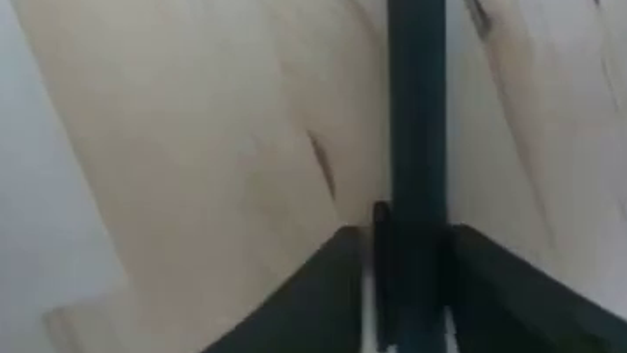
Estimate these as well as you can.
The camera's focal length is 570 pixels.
Scanning this photo from bottom to top, which of the stick seen at (413, 208) or the thin dark greenish pencil seen at (413, 37) do you reach last?
the thin dark greenish pencil
Someone directly behind the camera, looking where it looks, wants to face the stick seen at (413, 208). Should they turn right or left?
right
If the gripper ignored the item closer to the image's top edge, which of the thin dark greenish pencil seen at (413, 37) or the stick seen at (413, 208) would it pick?
the stick
To approach the stick seen at (413, 208), should a gripper at the image's centre head right or left in the picture?
right
